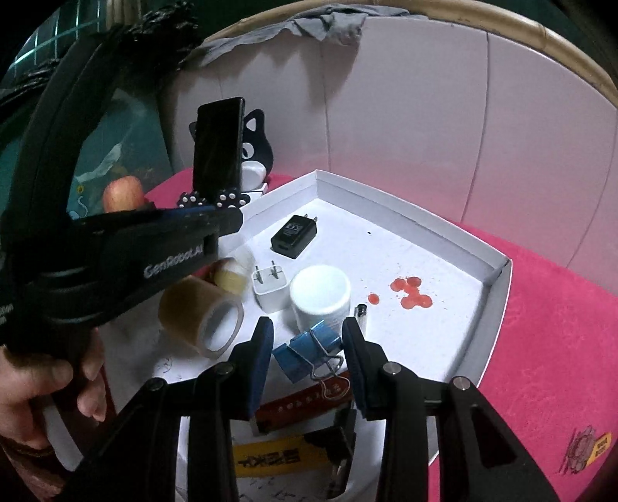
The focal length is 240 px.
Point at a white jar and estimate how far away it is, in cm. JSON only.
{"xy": [320, 295], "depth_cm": 13.1}
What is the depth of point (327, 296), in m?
0.13
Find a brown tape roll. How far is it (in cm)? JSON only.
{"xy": [201, 320], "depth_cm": 14.0}
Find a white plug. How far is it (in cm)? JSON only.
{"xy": [270, 289], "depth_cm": 17.6}
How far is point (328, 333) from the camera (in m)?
0.12
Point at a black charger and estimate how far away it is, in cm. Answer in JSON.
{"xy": [294, 235], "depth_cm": 23.2}
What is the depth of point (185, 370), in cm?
15.9
